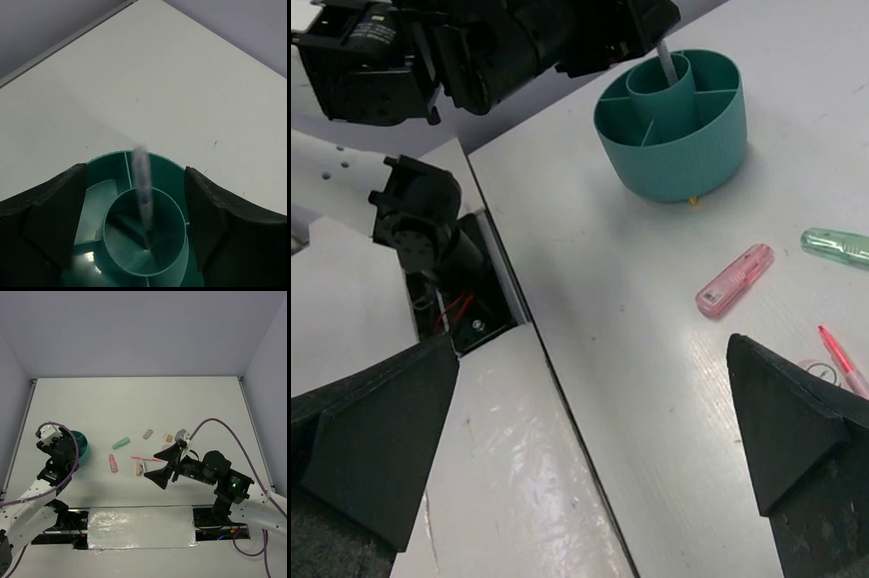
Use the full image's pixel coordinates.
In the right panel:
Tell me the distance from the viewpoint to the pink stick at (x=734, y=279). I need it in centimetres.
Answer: 41.0
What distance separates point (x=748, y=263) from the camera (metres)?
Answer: 0.416
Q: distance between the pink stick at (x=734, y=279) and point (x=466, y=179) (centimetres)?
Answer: 42.0
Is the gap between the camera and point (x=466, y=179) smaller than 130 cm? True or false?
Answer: true
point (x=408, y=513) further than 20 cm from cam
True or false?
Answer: false
